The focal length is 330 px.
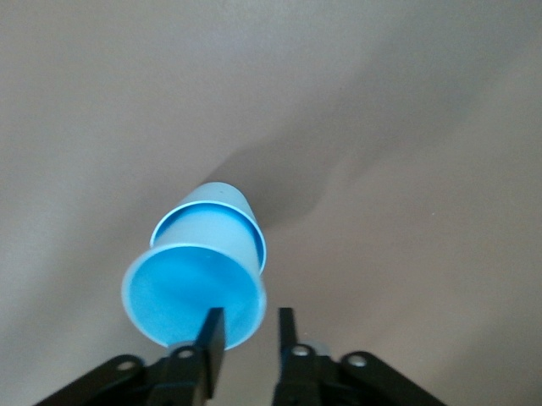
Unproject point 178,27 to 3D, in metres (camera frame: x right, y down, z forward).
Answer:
(-0.071, -0.133, 0.243)

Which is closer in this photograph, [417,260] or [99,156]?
[99,156]

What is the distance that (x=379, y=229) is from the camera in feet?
1.011

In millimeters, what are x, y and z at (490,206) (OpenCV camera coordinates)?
(206, 2, 307)

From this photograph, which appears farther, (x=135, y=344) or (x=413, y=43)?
(x=135, y=344)

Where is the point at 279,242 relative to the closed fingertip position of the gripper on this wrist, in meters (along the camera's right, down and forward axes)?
(0.016, -0.024, 0.141)

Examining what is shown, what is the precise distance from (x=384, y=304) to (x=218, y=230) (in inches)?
9.25

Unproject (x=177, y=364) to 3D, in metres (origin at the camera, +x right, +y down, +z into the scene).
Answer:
(-0.033, 0.054, 0.111)

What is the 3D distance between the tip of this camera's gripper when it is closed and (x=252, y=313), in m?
0.005

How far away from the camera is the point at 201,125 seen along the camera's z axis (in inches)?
10.50

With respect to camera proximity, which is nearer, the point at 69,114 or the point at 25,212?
the point at 69,114

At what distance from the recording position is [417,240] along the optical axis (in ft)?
1.030

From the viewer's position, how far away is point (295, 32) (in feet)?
0.822

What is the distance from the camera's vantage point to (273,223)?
0.982 feet

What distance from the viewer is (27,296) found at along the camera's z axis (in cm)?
30.2

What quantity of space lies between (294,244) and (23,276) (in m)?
0.249

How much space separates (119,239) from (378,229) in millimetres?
237

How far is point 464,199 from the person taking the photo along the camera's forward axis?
30.3cm

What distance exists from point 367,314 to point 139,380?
0.277 meters

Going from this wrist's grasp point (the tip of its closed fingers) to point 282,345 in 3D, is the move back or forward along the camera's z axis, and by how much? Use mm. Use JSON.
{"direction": "back", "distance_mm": 40}

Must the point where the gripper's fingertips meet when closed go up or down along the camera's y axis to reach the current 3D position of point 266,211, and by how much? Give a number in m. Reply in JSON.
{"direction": "up", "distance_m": 0.053}

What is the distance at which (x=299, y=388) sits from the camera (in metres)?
0.090

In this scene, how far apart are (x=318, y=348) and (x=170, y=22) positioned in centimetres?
31.8

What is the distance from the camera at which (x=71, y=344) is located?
0.322 metres

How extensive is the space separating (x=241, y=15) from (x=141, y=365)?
23.9cm

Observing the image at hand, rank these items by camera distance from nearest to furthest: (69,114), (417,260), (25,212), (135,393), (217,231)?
(135,393) < (217,231) < (69,114) < (25,212) < (417,260)

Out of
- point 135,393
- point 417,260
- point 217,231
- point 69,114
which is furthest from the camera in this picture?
point 417,260
